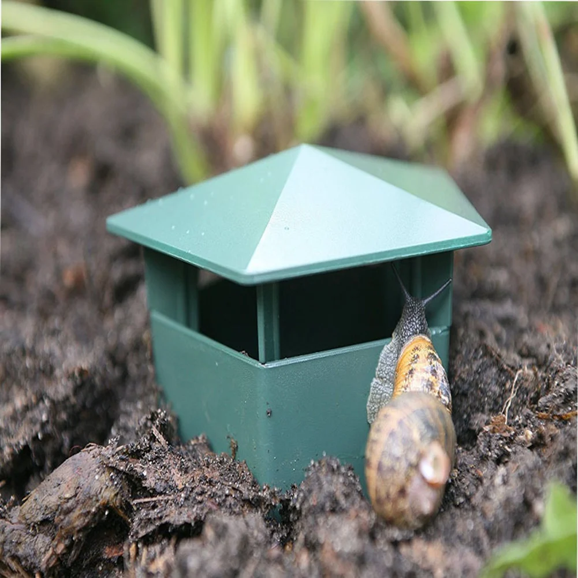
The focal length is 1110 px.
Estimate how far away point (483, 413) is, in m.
0.37
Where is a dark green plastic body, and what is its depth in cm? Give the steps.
Pixel: (273, 381)
Edges: (158, 381), (447, 337)
Size in pixels = √((447 − 158)² + (381 − 337)²) = 292 px
Real size ≈ 9.4 cm
Distance from the camera = focal length × real size / size in pixels = 1110 × 9.4 / 292 = 35.7 cm
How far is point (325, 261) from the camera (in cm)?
32.2
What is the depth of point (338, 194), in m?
0.35
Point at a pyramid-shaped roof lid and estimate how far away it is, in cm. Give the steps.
Pixel: (306, 216)
Edges: (107, 225), (471, 205)
Size in pixels = √((471 − 107)² + (225 − 205)²) = 365 px
Real size ≈ 11.4 cm
Distance from the camera = focal length × real size / size in pixels = 1110 × 11.4 / 365 = 34.7 cm
